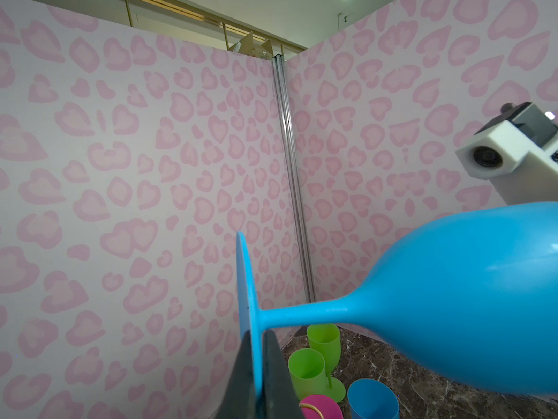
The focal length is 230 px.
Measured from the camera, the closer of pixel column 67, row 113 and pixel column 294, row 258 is pixel column 67, row 113.
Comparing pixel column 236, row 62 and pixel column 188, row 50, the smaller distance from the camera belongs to pixel column 188, row 50.
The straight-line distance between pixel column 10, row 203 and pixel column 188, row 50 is 51.6 centimeters.
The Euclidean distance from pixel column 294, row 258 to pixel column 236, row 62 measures 69.1 centimeters.
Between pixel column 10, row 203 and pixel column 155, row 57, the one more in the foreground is pixel column 10, row 203.
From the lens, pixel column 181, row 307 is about 58.4 centimeters away.
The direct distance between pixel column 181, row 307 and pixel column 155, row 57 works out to 58.9 centimeters.
